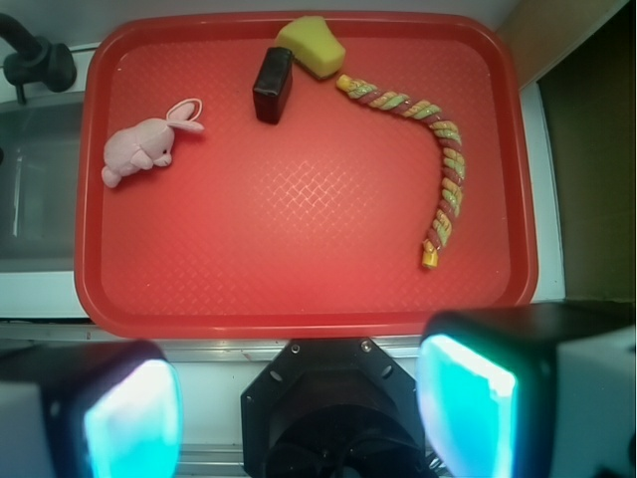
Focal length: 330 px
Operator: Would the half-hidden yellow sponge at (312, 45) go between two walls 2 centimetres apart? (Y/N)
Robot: N
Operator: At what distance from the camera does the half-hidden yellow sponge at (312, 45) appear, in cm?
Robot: approximately 27.7 centimetres
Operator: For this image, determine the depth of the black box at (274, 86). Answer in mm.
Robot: approximately 259 millimetres
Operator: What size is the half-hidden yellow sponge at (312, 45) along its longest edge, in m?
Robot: approximately 0.059 metres
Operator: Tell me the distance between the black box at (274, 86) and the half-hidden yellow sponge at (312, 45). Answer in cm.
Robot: approximately 5.7 centimetres
